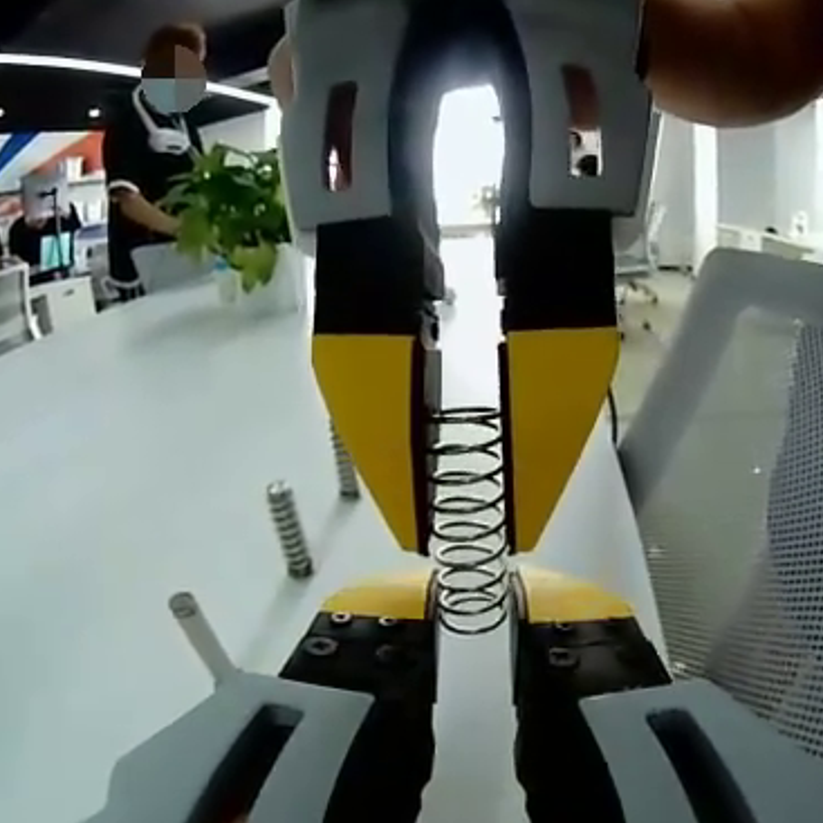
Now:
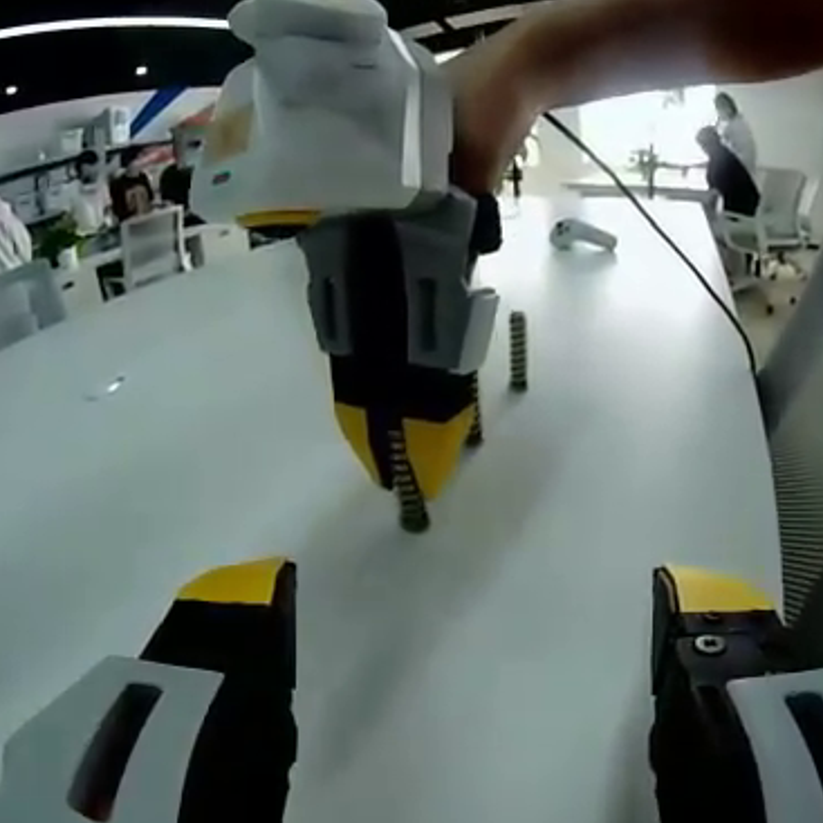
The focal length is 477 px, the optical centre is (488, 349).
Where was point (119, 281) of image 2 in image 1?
out of view
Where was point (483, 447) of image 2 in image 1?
[315, 580]
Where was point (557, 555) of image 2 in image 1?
hidden
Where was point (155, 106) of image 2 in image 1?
[9, 152]
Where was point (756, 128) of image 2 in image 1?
hidden
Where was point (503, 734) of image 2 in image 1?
out of view
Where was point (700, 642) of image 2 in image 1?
on the gripper
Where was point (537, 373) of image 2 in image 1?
hidden
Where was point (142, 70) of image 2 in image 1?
out of view
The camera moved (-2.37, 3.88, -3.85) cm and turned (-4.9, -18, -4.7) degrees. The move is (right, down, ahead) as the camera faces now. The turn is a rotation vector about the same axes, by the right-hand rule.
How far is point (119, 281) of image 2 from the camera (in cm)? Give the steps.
Match in image 1: out of view, so can't triangulate
Depth by eye ~ 222.0 cm
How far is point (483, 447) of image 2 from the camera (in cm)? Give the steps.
Match in image 1: (315, 580)
Lens distortion: too large to triangulate
Depth by eye ~ 29.2 cm
